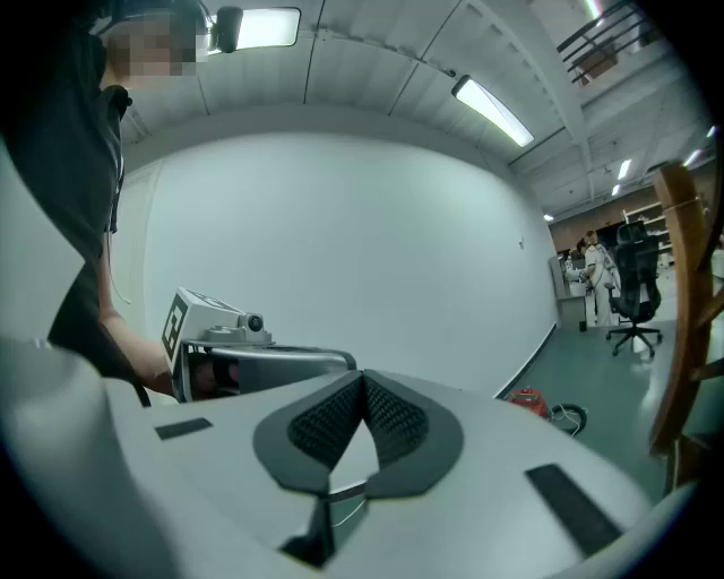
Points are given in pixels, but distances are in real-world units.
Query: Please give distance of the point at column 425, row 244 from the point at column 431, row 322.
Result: Approx. 47.5 centimeters
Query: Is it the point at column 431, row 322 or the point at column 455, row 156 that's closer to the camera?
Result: The point at column 431, row 322
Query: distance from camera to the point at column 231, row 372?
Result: Approx. 9.6 centimeters
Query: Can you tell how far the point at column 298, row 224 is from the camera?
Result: Approx. 78.8 centimeters
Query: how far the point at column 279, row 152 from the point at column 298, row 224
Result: Approx. 52.8 centimeters
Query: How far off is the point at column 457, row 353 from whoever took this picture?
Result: Approx. 95.4 centimeters
